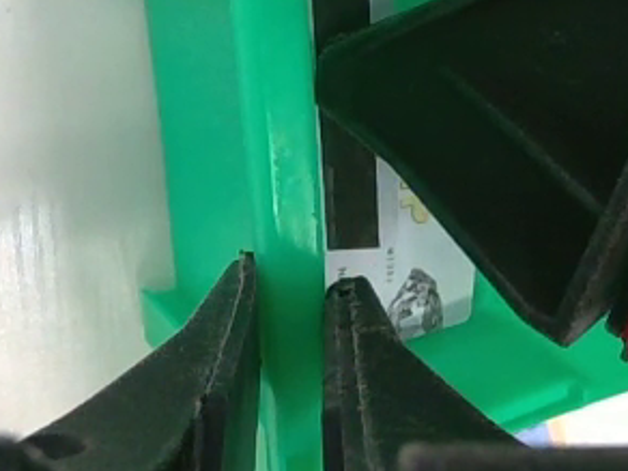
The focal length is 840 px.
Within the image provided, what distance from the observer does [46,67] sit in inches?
7.15

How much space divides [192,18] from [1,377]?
0.311ft

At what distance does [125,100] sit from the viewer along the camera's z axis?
0.630ft

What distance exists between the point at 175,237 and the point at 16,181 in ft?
0.127

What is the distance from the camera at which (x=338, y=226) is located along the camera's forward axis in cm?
21.6

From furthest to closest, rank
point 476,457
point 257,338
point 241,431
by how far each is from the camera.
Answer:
1. point 257,338
2. point 241,431
3. point 476,457

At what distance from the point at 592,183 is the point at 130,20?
0.111 metres

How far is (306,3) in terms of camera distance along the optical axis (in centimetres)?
12.1

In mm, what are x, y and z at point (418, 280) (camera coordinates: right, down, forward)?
(29, 12, 233)

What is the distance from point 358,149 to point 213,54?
61 mm

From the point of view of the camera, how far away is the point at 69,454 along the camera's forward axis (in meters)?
0.074

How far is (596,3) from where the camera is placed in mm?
118

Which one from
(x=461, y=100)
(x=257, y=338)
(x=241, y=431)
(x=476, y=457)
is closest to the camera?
(x=476, y=457)

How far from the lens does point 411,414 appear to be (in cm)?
8.6

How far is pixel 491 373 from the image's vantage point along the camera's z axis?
0.221m

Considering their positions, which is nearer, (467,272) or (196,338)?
(196,338)

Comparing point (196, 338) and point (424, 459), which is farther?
point (196, 338)

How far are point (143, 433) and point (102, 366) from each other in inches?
5.22

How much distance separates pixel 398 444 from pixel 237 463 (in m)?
0.026

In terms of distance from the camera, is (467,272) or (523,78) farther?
(467,272)

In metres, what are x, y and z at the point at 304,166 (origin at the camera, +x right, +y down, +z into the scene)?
(-0.001, -0.011, 0.129)

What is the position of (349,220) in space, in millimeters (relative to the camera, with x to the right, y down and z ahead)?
(9, -4, 217)

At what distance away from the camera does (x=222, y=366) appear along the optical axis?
101 mm
